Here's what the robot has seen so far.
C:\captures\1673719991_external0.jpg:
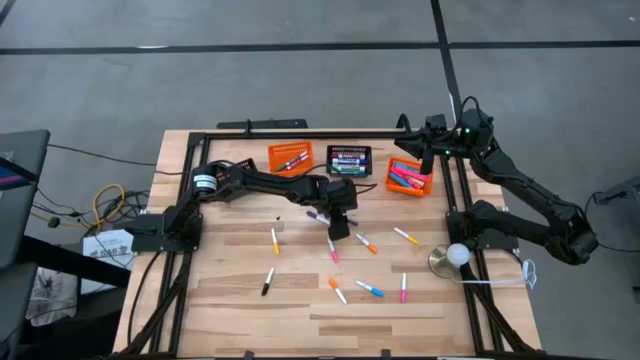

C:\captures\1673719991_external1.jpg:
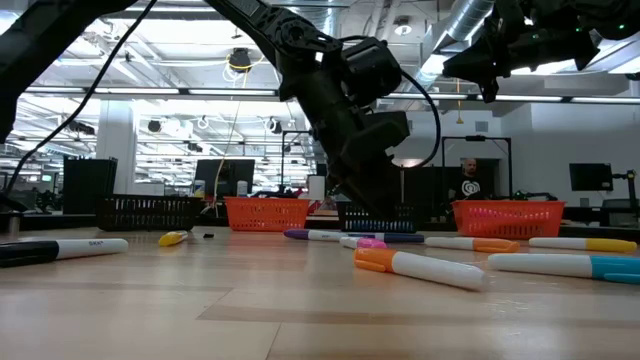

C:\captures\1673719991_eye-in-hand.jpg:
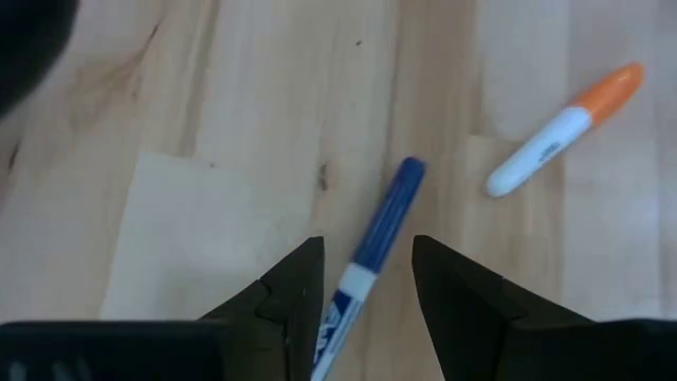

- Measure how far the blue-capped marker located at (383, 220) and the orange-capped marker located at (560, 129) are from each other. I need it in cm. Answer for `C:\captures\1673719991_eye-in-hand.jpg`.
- From the blue-capped marker located at (383, 220) to the orange-capped marker located at (560, 129) it is 8.0 centimeters.
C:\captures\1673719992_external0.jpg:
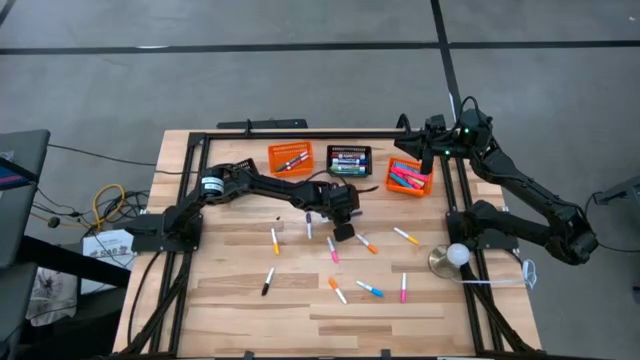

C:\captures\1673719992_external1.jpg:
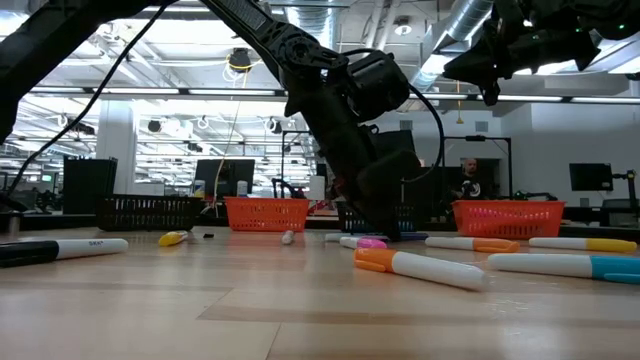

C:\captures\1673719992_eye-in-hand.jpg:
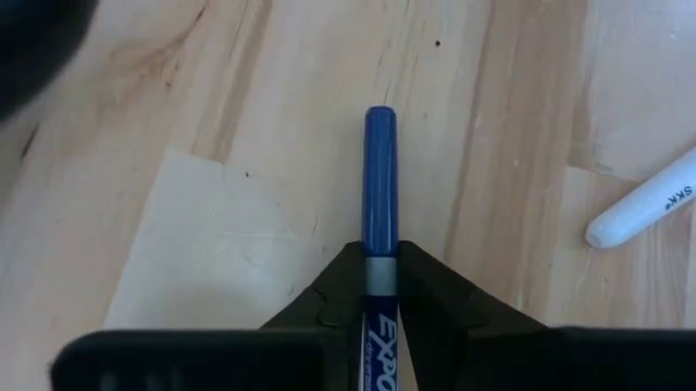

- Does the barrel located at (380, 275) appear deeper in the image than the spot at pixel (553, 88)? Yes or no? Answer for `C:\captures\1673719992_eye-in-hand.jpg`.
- No.
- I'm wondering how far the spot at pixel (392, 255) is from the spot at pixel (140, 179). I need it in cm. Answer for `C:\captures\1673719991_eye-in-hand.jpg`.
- The straight-line distance between the spot at pixel (140, 179) and the spot at pixel (392, 255) is 10.0 centimeters.
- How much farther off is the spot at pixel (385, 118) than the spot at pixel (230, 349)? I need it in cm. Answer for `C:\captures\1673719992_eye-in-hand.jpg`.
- How much farther the spot at pixel (385, 118) is than the spot at pixel (230, 349) from the camera: 7.0 centimeters.
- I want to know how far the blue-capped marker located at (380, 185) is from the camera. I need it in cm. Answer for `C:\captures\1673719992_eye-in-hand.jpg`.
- The distance between the lens and the blue-capped marker located at (380, 185) is 10.1 centimeters.
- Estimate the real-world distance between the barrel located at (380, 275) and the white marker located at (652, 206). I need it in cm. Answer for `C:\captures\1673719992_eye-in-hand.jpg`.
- The distance of the barrel located at (380, 275) from the white marker located at (652, 206) is about 8.4 centimeters.
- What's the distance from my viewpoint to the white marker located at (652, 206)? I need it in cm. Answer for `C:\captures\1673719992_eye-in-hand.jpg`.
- The range from the camera to the white marker located at (652, 206) is 10.3 centimeters.
